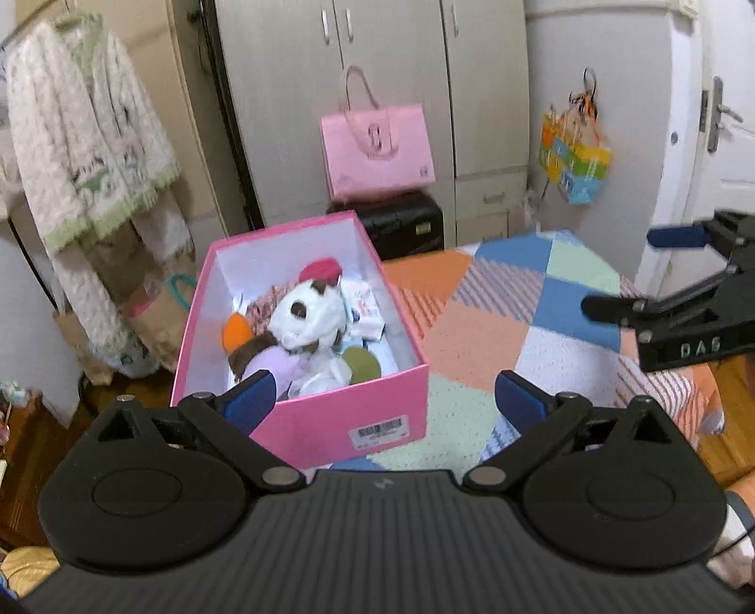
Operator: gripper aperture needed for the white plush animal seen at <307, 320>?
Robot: I'd say 87 millimetres.
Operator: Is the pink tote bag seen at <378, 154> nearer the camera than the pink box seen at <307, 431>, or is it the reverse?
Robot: Closer: the pink box
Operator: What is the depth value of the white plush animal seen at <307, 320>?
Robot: The depth is 352 millimetres.
